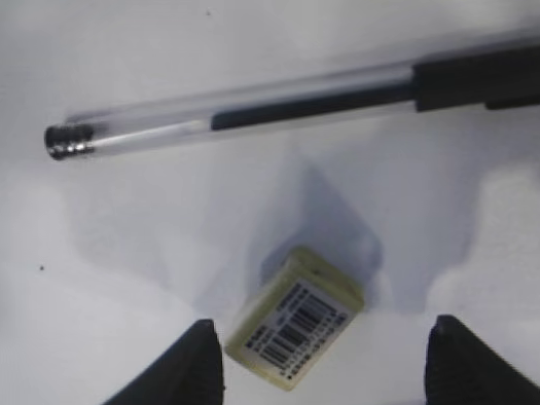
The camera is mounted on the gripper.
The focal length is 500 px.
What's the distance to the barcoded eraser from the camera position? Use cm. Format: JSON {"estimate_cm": 12.3}
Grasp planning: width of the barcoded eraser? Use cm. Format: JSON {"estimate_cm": 2.2}
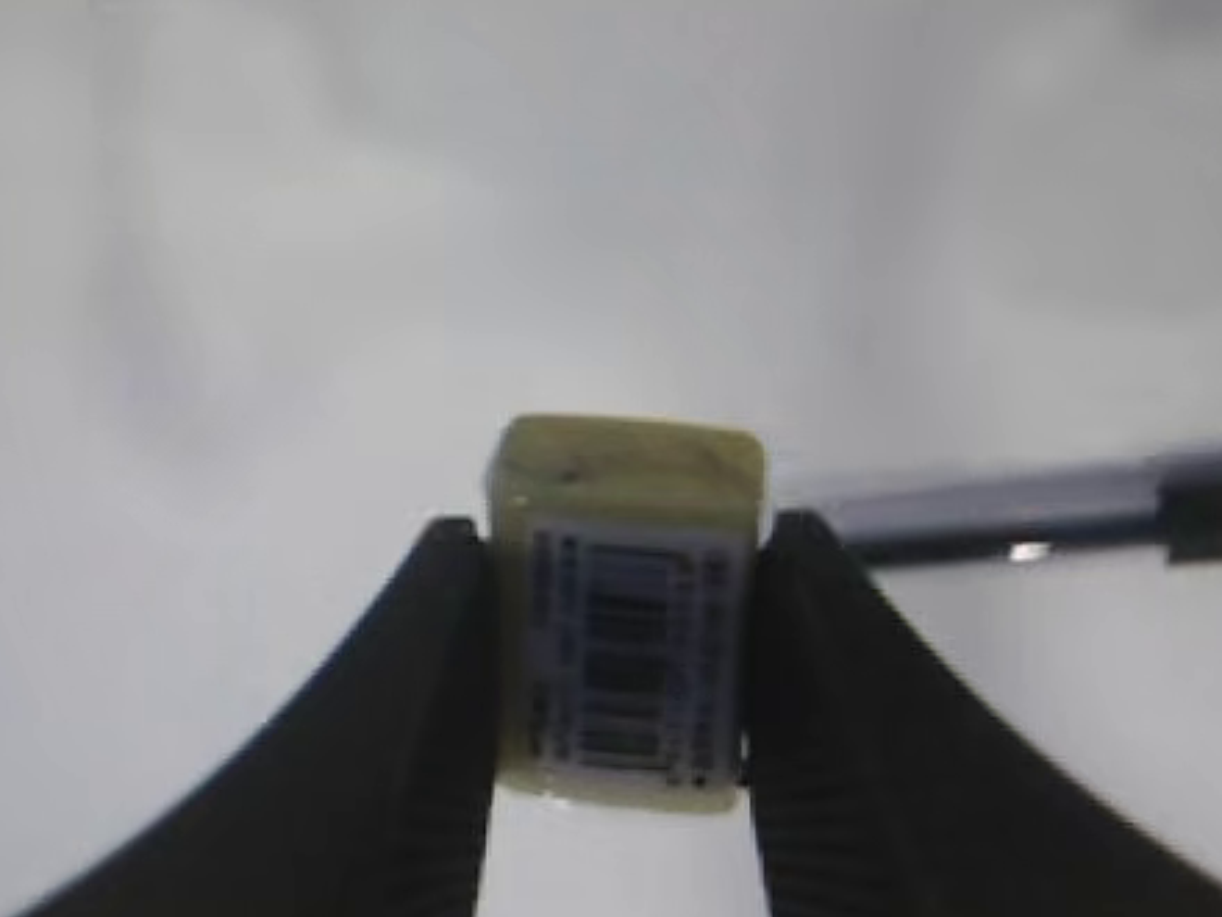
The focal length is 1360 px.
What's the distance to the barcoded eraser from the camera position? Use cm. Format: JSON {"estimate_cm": 10.7}
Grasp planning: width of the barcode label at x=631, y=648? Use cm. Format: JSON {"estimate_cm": 1.7}
